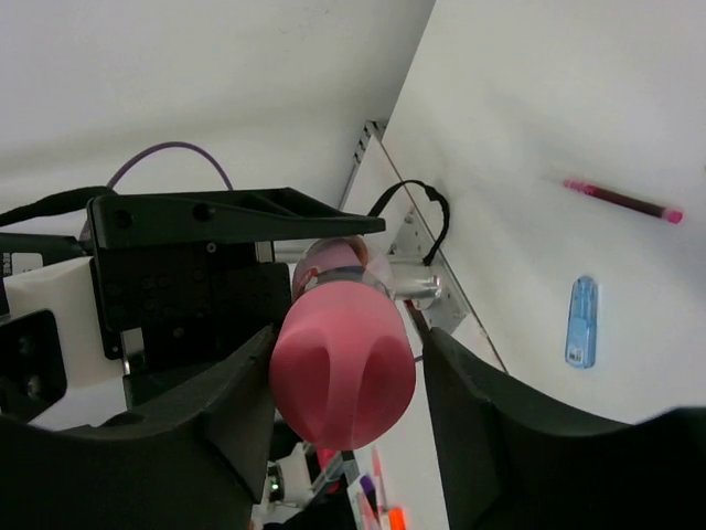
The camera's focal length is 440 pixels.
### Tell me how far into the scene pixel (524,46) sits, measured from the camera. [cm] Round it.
That's 47 cm.

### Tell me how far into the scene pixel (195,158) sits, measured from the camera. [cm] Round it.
That's 79 cm.

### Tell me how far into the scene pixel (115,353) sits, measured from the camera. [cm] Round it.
That's 21 cm.

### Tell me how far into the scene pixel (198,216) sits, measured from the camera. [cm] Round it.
That's 20 cm.

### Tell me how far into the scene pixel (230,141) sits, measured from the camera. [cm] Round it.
That's 78 cm.

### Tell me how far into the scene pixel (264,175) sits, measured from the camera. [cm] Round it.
That's 86 cm.

